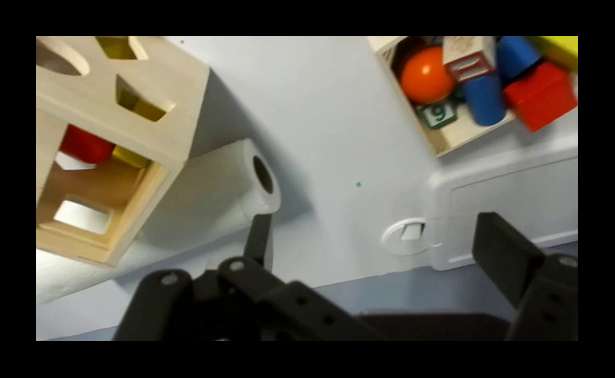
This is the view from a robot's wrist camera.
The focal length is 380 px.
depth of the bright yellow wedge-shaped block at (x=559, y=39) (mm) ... 269
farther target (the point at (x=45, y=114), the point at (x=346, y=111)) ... point at (x=346, y=111)
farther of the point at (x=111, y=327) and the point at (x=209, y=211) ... point at (x=111, y=327)
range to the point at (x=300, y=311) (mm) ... 88
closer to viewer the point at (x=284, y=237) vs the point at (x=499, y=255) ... point at (x=499, y=255)
